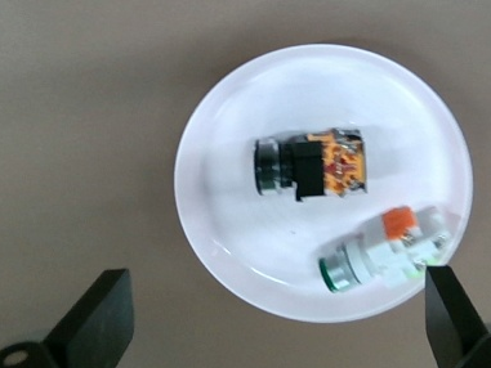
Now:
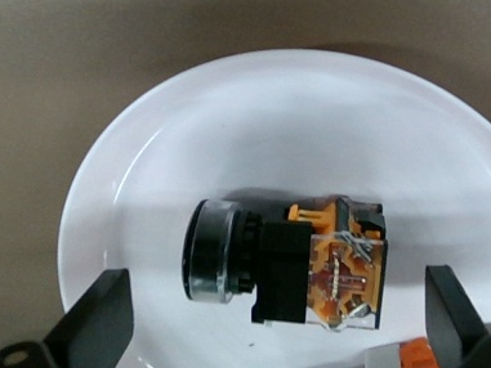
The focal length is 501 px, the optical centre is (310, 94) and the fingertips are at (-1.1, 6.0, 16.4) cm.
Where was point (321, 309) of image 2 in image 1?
[333, 186]
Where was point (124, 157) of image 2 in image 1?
[206, 124]
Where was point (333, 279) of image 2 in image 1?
[337, 168]
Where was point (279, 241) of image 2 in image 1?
[304, 150]
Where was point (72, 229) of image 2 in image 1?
[182, 170]
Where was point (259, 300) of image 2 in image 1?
[298, 187]
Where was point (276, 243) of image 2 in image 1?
[303, 152]
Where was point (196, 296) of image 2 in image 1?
[264, 192]
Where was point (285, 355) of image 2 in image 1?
[314, 235]
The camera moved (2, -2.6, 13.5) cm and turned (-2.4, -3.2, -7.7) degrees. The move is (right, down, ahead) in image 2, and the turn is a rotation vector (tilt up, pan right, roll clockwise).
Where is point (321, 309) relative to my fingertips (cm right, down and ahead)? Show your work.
Match in image 1: (333, 186)
Lens distortion: small
Without the rotation = (333, 186) rotated by (2.4, 3.2, 7.7) degrees = (350, 169)
Shift in y = 169 - 309 = -140 px
Pixels from centre = 169 - 94 = 75 px
Depth = (focal length * move down - pixels from centre * move ahead) / shift = (501 * (-2.6) - 75 * 13.5) / (-140) = (-1302.6 - 1012.5) / (-140) = -2315.1 / (-140) = 16.5 cm
Right of the camera = (x - centre x) * depth / focal length = (321 - 310) * 16.5 / 501 = 0.4 cm
Down from the camera = (y - centre y) * depth / focal length = (309 - 94) * 16.5 / 501 = 7.1 cm
From the fingertips = (right, down, depth) - fingertips = (0.4, 7.1, 16.5) - (-1.1, 6.0, 16.4) = (1.5, 1.1, 0.1) cm
Between the fingers? maybe
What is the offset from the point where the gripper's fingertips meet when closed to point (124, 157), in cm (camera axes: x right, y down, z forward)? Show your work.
Match in image 1: (206, 124)
Lens distortion: small
Without the rotation = (206, 124) rotated by (2.4, 3.2, 7.7) degrees = (233, 91)
Shift in x = 233 - 124 = 109 px
Pixels from centre = 233 - 310 = -77 px
Depth = (focal length * move right - pixels from centre * move ahead) / shift = (501 * 2 - (-77) * 13.5) / 109 = (1002 - (-1039.5)) / 109 = 2041.5 / 109 = 18.7 cm
Right of the camera = (x - centre x) * depth / focal length = (124 - 310) * 18.7 / 501 = -6.9 cm
Down from the camera = (y - centre y) * depth / focal length = (157 - 94) * 18.7 / 501 = 2.4 cm
From the fingertips = (right, down, depth) - fingertips = (-6.9, 2.4, 18.7) - (-1.1, 6.0, 16.4) = (-5.8, -3.6, 2.3) cm
Between the fingers? no
